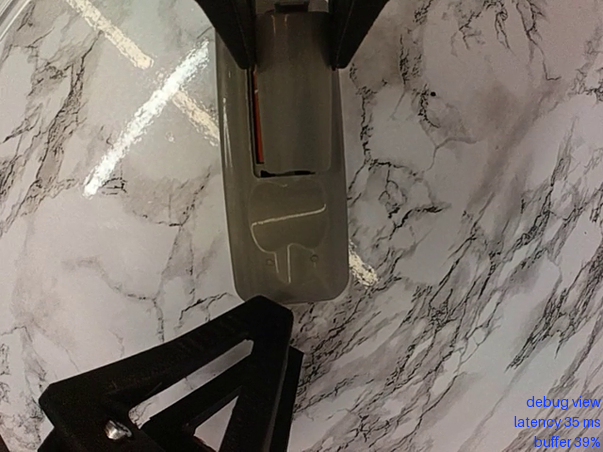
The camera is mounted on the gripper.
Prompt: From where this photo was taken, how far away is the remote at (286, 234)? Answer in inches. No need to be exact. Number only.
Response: 5

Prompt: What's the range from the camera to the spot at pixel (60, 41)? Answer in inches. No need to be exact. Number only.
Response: 5

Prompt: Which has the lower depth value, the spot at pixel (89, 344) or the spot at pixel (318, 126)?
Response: spot at pixel (318, 126)

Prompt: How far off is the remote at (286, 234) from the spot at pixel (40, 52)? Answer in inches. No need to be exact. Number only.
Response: 6

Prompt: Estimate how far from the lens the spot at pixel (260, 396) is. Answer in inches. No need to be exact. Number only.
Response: 3

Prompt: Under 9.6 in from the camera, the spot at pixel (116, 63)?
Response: yes

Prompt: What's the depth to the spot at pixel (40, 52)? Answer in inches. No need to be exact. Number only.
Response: 5

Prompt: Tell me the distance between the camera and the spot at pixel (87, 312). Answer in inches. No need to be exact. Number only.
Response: 6

